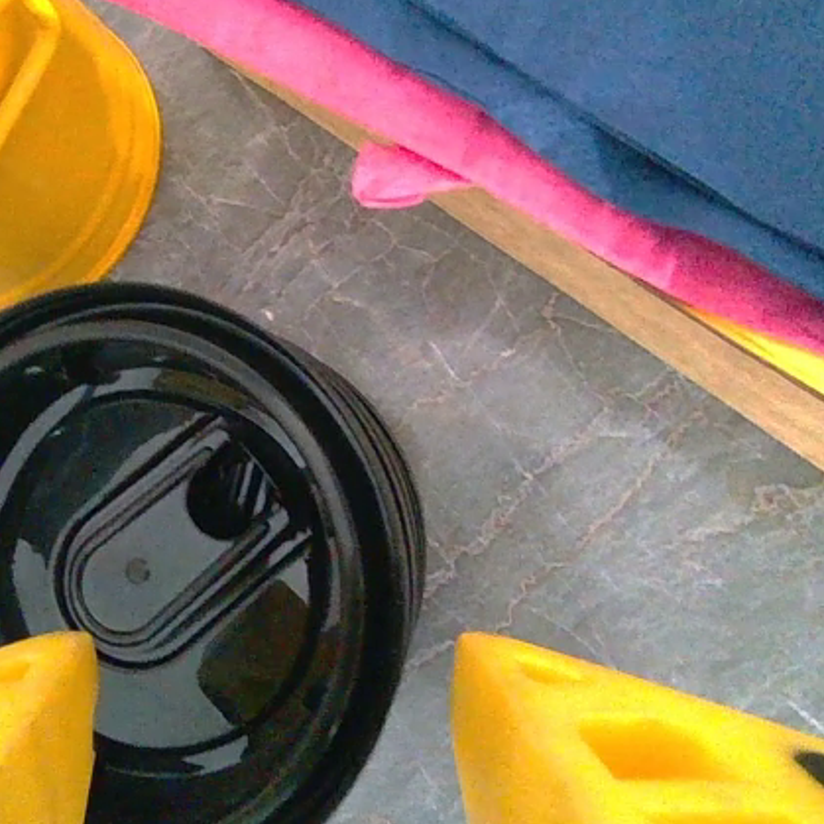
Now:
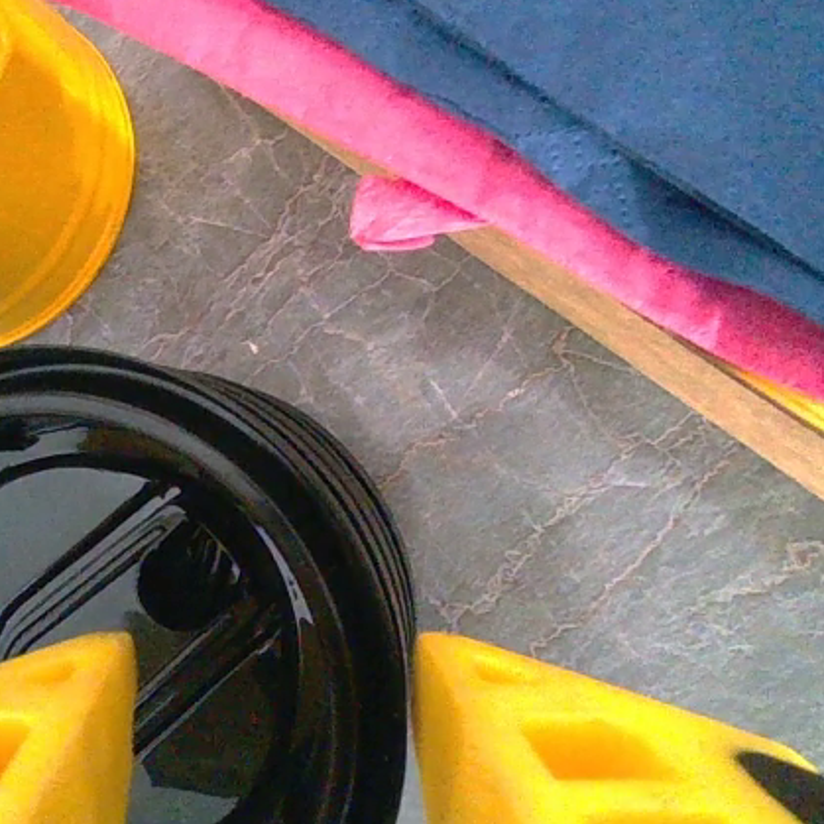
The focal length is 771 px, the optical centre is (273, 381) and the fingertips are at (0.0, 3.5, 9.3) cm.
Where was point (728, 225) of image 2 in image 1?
[680, 181]
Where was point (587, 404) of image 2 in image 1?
[573, 362]
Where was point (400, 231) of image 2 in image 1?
[395, 189]
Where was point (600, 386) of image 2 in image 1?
[585, 346]
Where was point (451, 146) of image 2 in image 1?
[440, 116]
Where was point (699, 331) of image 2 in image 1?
[655, 274]
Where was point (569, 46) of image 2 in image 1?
[541, 28]
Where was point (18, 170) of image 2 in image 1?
[62, 145]
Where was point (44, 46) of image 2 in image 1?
[84, 37]
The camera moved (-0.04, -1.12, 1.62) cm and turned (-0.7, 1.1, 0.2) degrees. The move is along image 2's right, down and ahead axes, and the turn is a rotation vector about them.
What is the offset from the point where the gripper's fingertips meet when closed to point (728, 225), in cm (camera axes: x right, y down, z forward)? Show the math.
In image 1: (680, 181)
Lens distortion: small
With the camera's turn undone = (680, 181) rotated by (0.7, -1.1, -0.2) degrees = (662, 172)
Shift in x = 662 - 728 = -66 px
Pixels from centre = 662 - 273 = 389 px
Depth = (focal length * move right - pixels from centre * move ahead) / shift = (771 * (-0.04) - 389 * 1.62) / (-66) = (-30.84 - 630.18) / (-66) = -661.02 / (-66) = 10.0 cm
Right of the camera = (x - centre x) * depth / focal length = (728 - 273) * 10.0 / 771 = 5.9 cm
Down from the camera = (y - centre y) * depth / focal length = (225 - 381) * 10.0 / 771 = -2.0 cm
From the fingertips = (right, down, depth) - fingertips = (5.9, -2.0, 10.0) - (0.0, 3.5, 9.3) = (5.9, -5.5, 0.7) cm
Between the fingers? no
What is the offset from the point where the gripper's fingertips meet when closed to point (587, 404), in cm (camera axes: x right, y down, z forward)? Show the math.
In image 1: (573, 362)
Lens distortion: small
With the camera's turn undone = (573, 362) rotated by (0.7, -1.1, -0.2) degrees = (556, 352)
Shift in y = 352 - 404 = -52 px
Pixels from centre = 352 - 381 = -29 px
Depth = (focal length * move down - pixels from centre * move ahead) / shift = (771 * (-1.12) - (-29) * 1.62) / (-52) = (-863.52 - (-46.98)) / (-52) = -816.54 / (-52) = 15.7 cm
Right of the camera = (x - centre x) * depth / focal length = (587 - 273) * 15.7 / 771 = 6.4 cm
Down from the camera = (y - centre y) * depth / focal length = (404 - 381) * 15.7 / 771 = 0.5 cm
From the fingertips = (right, down, depth) - fingertips = (6.4, 0.5, 15.7) - (0.0, 3.5, 9.3) = (6.4, -3.0, 6.4) cm
Between the fingers? no
